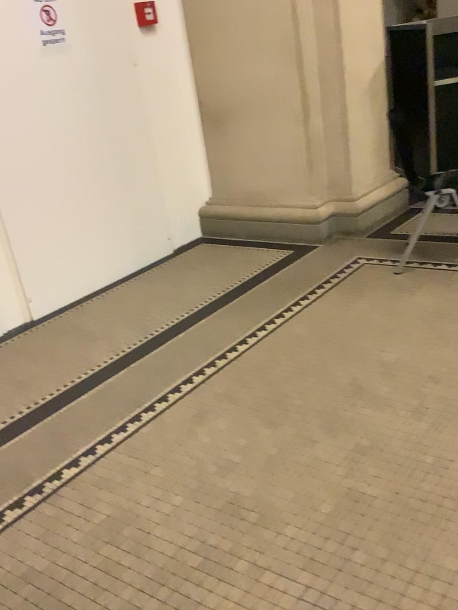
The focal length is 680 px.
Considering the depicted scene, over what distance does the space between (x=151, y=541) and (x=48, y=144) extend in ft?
8.38

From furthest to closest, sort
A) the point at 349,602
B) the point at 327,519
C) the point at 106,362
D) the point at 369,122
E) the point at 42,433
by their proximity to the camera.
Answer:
the point at 369,122 → the point at 106,362 → the point at 42,433 → the point at 327,519 → the point at 349,602

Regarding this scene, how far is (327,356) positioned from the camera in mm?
2911

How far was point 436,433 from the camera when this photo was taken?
89.4 inches

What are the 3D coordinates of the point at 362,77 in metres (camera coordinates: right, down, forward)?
(0.87, -1.47, 4.41)

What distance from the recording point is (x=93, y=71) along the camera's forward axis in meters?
4.03

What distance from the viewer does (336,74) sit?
4.23 m

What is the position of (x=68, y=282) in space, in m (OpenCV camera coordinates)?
(-0.96, -0.13, 4.06)

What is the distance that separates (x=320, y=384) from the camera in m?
2.69

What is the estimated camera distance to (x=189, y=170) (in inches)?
190

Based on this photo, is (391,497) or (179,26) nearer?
(391,497)

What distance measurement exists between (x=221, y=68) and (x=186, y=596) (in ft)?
11.6

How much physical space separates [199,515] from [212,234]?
9.94 ft

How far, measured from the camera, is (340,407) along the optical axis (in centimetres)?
251

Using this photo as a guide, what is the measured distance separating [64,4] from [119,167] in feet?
3.13

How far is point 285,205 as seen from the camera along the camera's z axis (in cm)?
455

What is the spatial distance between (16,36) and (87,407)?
2054 mm

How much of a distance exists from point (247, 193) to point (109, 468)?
8.97 feet

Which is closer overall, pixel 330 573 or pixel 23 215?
pixel 330 573

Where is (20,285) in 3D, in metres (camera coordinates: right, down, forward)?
(-1.15, -0.11, 3.79)

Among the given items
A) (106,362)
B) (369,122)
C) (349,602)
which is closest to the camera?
(349,602)

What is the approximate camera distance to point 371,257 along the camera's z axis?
399cm
